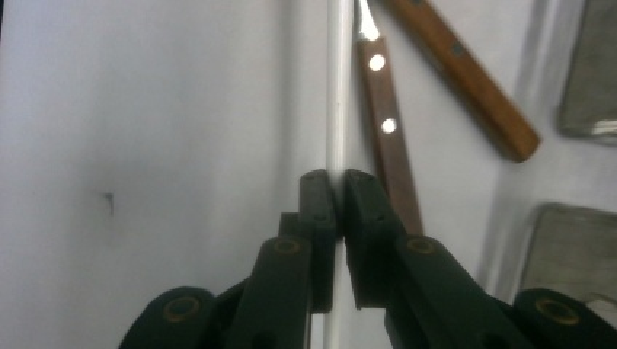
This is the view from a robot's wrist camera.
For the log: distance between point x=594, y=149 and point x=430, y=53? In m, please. ~0.104 m
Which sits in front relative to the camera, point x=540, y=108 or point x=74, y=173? Point x=74, y=173
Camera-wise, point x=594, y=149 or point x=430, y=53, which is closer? Point x=430, y=53
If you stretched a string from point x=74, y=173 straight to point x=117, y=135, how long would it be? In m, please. ~0.023 m
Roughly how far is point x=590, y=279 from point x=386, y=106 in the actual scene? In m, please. ~0.108 m
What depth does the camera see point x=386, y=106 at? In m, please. ~0.133 m
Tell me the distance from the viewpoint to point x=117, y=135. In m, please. ~0.130 m
